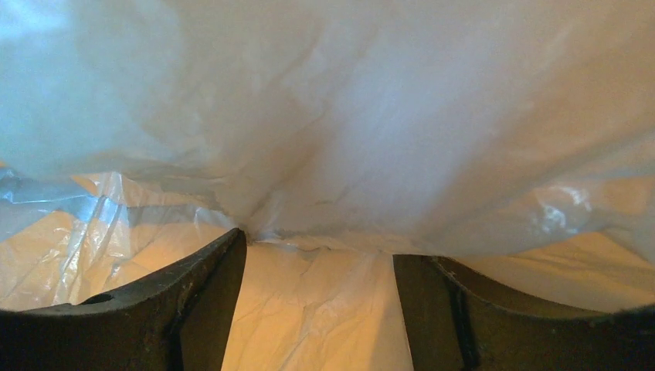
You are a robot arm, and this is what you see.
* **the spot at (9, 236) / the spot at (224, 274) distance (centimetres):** 17
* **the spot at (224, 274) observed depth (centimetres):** 11
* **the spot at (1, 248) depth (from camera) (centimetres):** 19
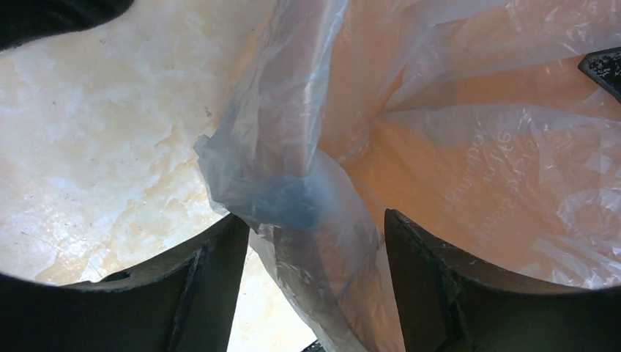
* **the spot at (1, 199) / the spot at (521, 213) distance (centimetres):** 41
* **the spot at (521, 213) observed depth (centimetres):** 24
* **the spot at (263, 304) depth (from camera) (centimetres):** 37
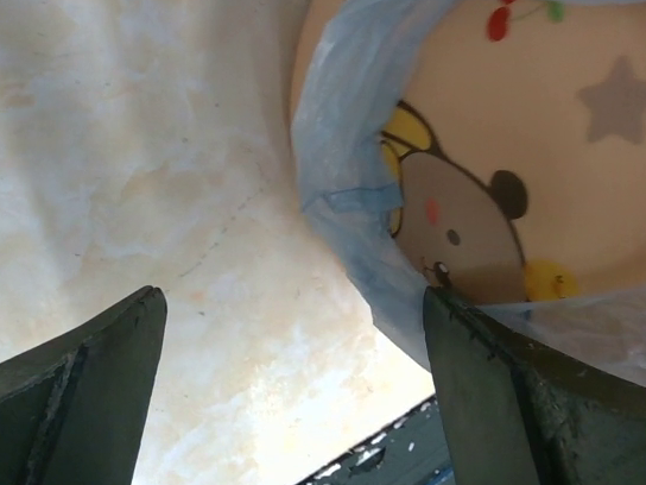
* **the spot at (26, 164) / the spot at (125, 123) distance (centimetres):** 4
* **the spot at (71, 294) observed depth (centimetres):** 18
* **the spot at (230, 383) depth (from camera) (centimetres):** 23
